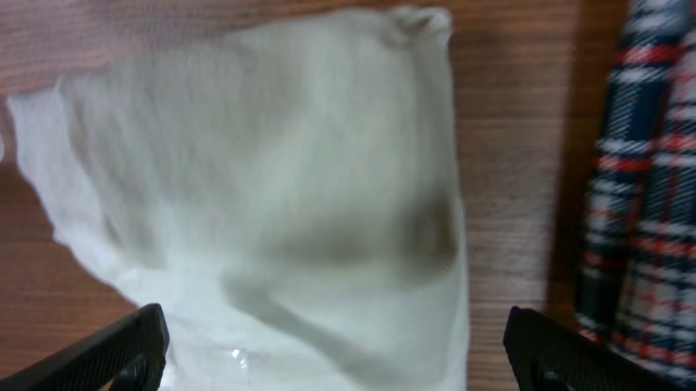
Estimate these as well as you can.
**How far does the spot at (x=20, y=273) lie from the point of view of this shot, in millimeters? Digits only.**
212

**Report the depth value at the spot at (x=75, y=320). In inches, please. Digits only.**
8.7

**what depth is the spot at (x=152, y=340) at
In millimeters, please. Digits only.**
88

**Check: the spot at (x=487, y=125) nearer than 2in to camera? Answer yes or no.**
no

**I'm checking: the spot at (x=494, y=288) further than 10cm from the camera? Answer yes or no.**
yes

